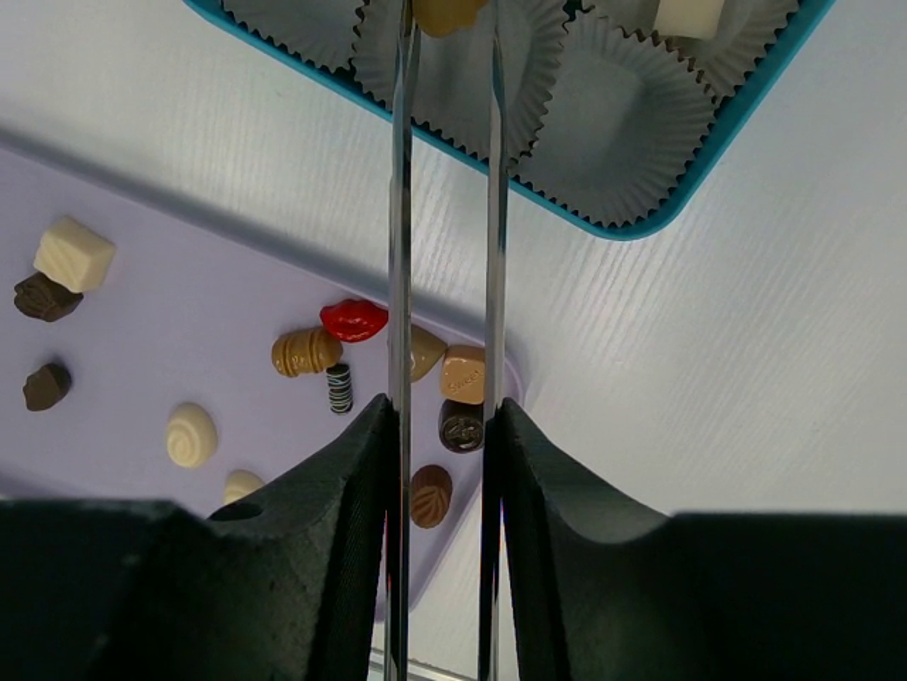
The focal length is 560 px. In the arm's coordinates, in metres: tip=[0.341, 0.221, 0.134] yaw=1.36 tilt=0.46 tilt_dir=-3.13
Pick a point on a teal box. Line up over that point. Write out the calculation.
Teal box: pixel (666, 219)
Where the gripper would land: (476, 275)
Gap right in the image: about 0.065 m
Gap up in the image: about 0.040 m
Image right, in the arm's axes = (cos(yaw), sin(yaw)) = (cos(1.36), sin(1.36)) = (0.209, 0.978)
Image up, in the arm's axes = (-sin(yaw), cos(yaw)) = (-0.978, 0.209)
Move = gap right * image right + gap up * image up = 0.065 * (0.209, 0.978) + 0.040 * (-0.978, 0.209) = (-0.026, 0.072) m
New position = tip + move = (0.341, 0.221) + (-0.026, 0.072) = (0.315, 0.293) m
Distance to move = sqrt((-0.026)^2 + 0.072^2) = 0.077 m
Lined up to begin with (within 0.02 m)? 0.077 >= 0.02, so no
